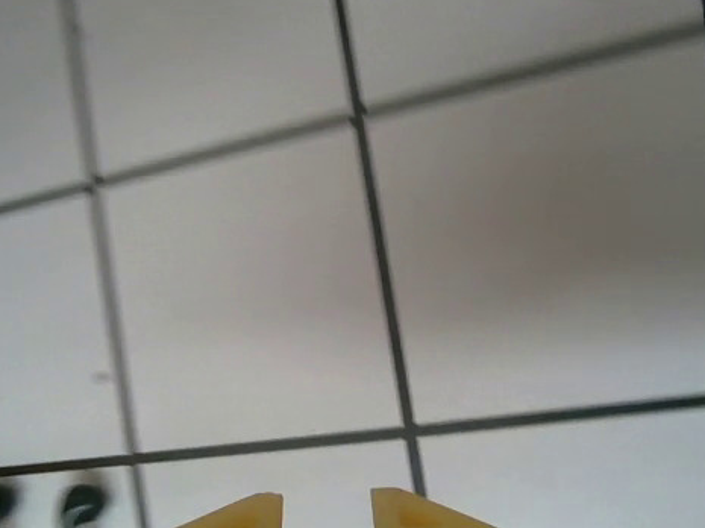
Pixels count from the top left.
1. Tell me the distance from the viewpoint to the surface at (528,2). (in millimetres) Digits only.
183
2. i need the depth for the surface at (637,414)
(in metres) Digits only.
0.169
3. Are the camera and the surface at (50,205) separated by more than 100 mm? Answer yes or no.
Yes
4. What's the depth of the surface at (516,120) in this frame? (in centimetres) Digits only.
18.2
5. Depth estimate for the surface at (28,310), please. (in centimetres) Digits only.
21.8
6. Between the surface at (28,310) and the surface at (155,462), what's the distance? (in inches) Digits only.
3.0
